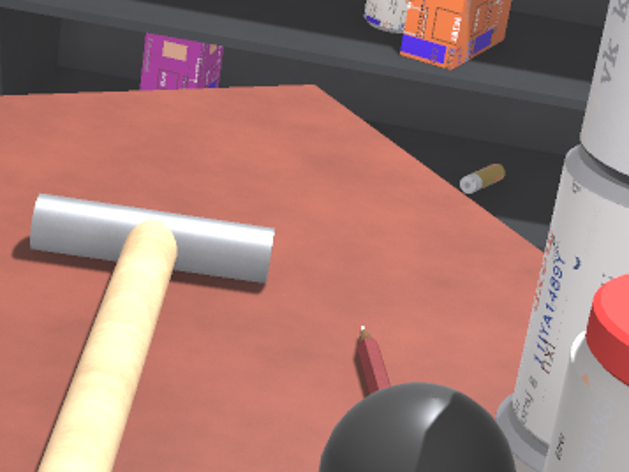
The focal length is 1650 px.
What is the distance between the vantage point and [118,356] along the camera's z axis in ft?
2.16

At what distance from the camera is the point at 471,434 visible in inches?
22.03

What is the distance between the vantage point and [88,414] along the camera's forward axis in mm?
615

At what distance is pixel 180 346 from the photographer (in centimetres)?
72.6

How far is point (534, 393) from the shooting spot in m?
0.61

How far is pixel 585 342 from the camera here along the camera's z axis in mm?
503

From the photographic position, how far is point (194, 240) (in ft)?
2.55

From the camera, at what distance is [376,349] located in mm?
727
